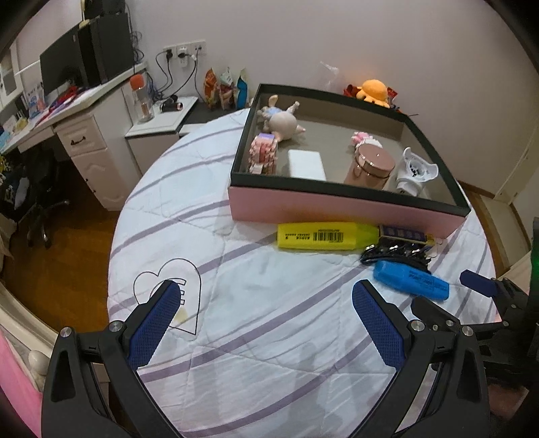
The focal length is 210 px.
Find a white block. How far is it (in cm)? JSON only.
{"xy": [306, 164], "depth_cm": 22.0}
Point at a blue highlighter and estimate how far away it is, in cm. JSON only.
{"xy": [411, 280], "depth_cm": 16.0}
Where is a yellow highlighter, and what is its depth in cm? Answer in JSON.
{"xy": [325, 236], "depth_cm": 18.4}
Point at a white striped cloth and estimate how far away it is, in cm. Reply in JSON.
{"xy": [270, 337], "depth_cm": 14.2}
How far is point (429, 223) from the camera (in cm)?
18.4
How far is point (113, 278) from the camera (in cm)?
15.7
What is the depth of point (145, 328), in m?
0.068
